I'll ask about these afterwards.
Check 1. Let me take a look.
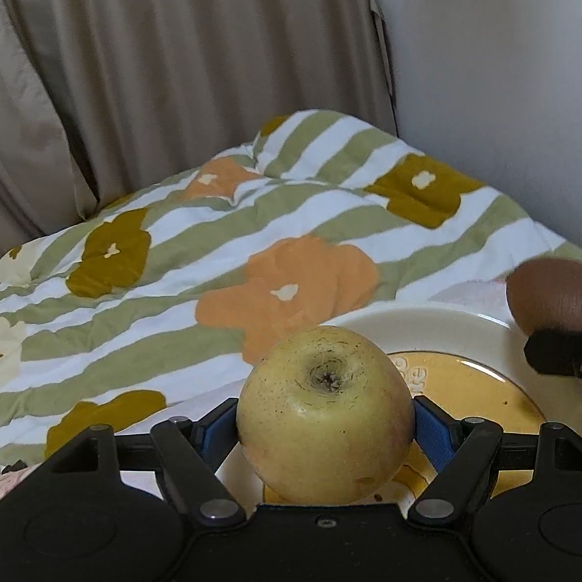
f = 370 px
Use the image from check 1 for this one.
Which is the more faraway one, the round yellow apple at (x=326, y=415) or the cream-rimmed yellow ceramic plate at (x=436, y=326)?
The cream-rimmed yellow ceramic plate
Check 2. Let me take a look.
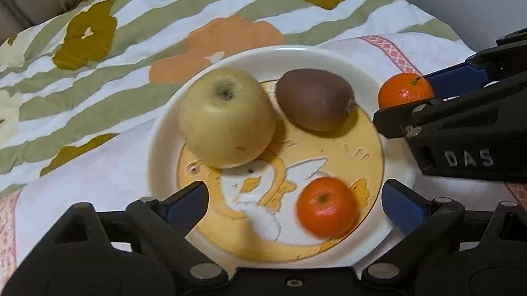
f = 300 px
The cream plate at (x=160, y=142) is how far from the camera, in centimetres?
22.3 cm
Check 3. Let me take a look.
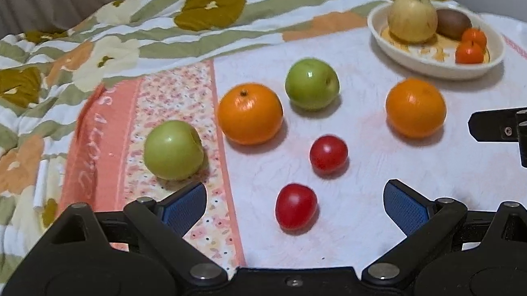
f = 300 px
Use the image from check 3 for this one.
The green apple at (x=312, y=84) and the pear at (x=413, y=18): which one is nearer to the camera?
The green apple
